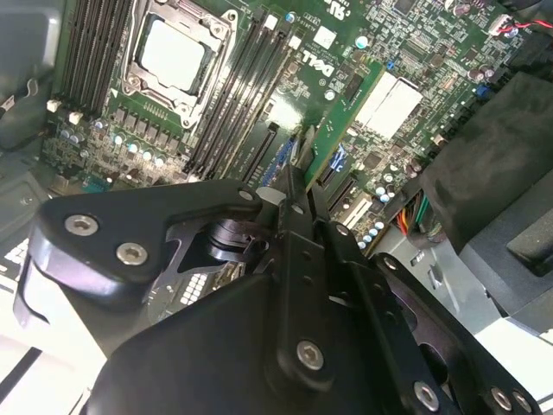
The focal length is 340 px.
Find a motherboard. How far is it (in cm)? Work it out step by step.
Location: (183, 91)
Edge pixels: (47, 124), (458, 124)
Apparent size = 458 - 47 = 411 px
Real size: about 35.8 cm
Distance from the camera = focal length * real size / apparent size = 340 * 35.8 / 411 = 29.6 cm
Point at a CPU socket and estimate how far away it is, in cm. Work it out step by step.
Location: (183, 43)
Edge pixels: (135, 34), (220, 74)
Apparent size = sqrt((220 - 135)^2 + (74 - 34)^2) = 94 px
Real size: about 7.0 cm
Distance from the camera = focal length * real size / apparent size = 340 * 7.0 / 94 = 25.3 cm
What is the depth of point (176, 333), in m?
0.065
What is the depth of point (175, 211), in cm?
9.3
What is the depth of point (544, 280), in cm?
15.9
